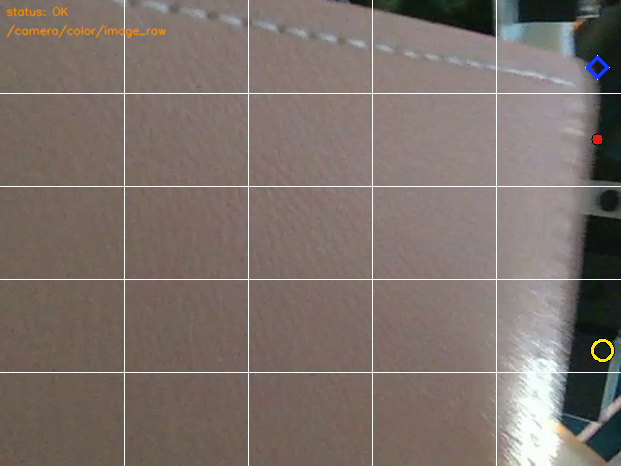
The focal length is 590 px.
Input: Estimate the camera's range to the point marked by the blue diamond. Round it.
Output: 21 cm
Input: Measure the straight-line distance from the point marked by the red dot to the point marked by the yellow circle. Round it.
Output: 9 cm
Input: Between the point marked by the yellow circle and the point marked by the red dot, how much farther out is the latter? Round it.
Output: 6 cm
